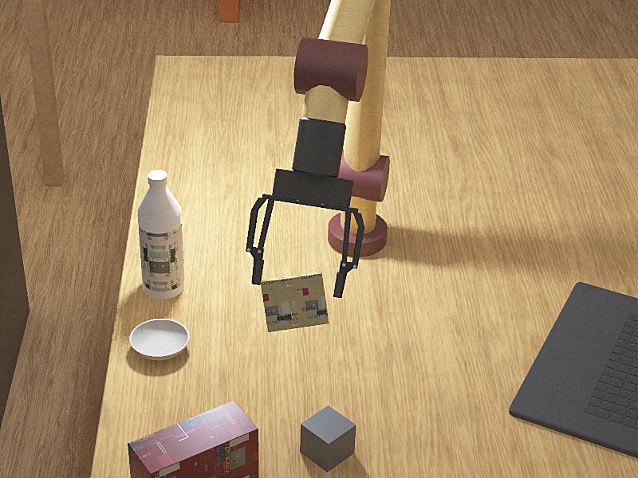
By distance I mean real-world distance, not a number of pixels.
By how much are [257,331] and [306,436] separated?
289 mm

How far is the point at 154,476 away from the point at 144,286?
51.5 cm

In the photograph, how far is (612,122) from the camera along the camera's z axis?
2.565m

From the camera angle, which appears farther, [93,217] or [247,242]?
[93,217]

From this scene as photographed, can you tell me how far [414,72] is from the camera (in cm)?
272.3

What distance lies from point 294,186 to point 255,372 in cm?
34.8

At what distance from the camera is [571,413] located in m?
1.825

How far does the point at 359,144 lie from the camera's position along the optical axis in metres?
2.048

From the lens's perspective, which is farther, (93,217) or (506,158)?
(93,217)

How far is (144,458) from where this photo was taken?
5.263ft

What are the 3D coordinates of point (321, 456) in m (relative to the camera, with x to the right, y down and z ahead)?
(0.004, 0.300, 1.724)

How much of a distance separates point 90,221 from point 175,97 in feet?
3.264

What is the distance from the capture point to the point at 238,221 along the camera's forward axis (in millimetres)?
2231

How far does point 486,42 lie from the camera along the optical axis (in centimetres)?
450.5

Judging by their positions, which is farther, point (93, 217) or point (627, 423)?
point (93, 217)

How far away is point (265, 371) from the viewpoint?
1.901 meters

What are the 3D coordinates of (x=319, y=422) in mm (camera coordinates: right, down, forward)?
(1, 255, 1733)
